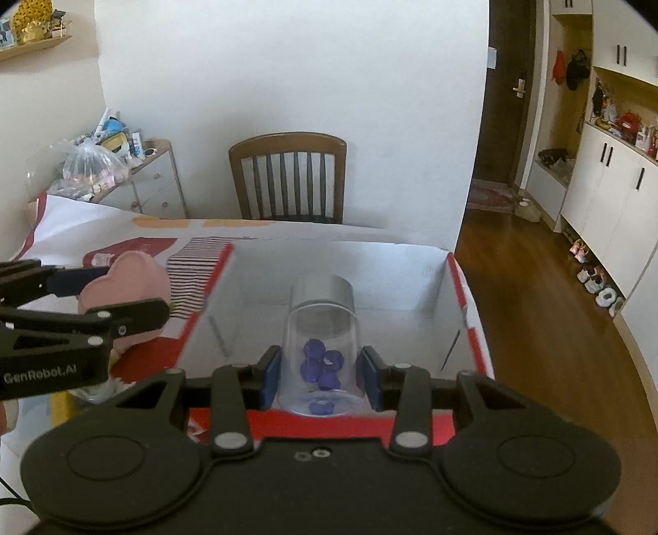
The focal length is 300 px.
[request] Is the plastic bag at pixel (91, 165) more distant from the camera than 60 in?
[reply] Nope
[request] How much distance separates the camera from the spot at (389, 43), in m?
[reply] 0.830 m
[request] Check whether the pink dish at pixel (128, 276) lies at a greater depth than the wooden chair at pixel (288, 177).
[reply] Nope
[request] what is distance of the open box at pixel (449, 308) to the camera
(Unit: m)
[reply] 0.336 m
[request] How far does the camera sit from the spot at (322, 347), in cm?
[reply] 12.4 cm
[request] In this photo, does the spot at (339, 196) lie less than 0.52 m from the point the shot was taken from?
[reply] Nope
